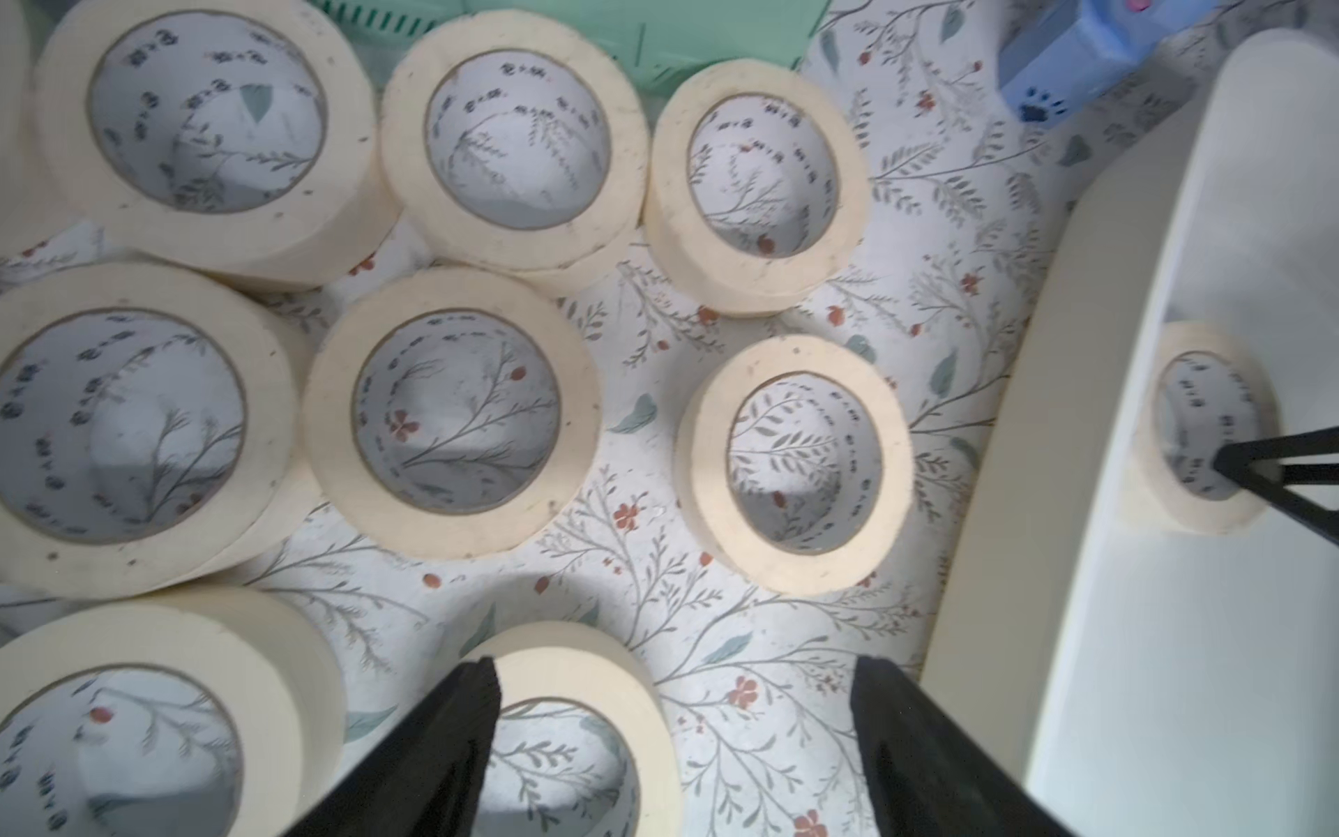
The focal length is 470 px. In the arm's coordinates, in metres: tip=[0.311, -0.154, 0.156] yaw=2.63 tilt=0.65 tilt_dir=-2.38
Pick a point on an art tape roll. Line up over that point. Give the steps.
Art tape roll: pixel (206, 109)
Going straight down, the gripper lands at: (605, 571)
Offset right in the image ≈ -0.188 m
Offset up in the image ≈ 0.200 m
Image right, in the arm's axes = (cos(yaw), sin(yaw)) = (cos(2.63), sin(2.63)) = (-0.872, 0.490)
Image up, in the arm's axes = (-sin(yaw), cos(yaw)) = (-0.490, -0.872)
Move = offset right · image right + offset up · image up = -0.188 · (-0.872, 0.490) + 0.200 · (-0.490, -0.872) = (0.066, -0.267) m
Goal = tip + move = (0.311, -0.154) + (0.066, -0.267) = (0.377, -0.421) m
Length of the move = √(0.066² + (-0.267)²) = 0.275 m
Lined up already (within 0.02 m)? 0.275 ≥ 0.02, so no
